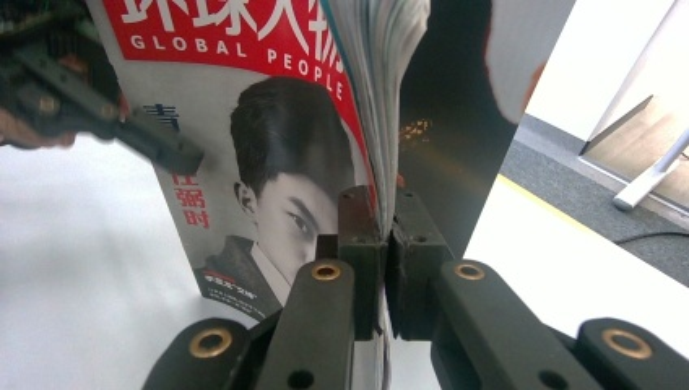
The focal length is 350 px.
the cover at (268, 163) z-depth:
17.9 cm
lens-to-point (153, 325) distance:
28.9 cm
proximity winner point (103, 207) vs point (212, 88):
point (212, 88)
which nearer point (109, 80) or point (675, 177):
point (109, 80)
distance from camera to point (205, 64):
16.1 cm
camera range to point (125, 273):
32.3 cm
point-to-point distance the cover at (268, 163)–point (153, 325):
20.4 cm
